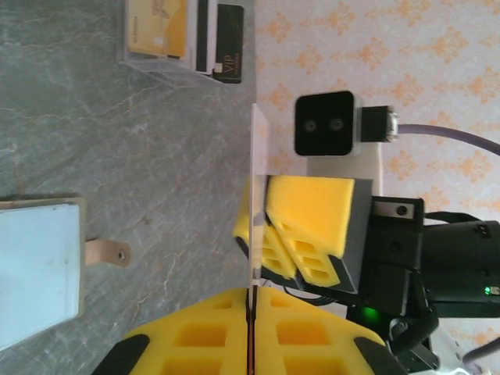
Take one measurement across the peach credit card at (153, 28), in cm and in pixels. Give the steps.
Real span ≈ 5.5 cm
Endpoints: (128, 28), (185, 28)
Span in the image = 185 - 128 = 57 px
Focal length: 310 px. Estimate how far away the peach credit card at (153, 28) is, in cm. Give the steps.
Distance = focal length × real span / span in the image = 310 × 5.5 / 57 = 29.9 cm
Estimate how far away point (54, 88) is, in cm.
23.7
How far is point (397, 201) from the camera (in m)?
0.18
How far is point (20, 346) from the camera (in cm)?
22.5
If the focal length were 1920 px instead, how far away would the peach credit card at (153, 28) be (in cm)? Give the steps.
Distance = focal length × real span / span in the image = 1920 × 5.5 / 57 = 185.3 cm
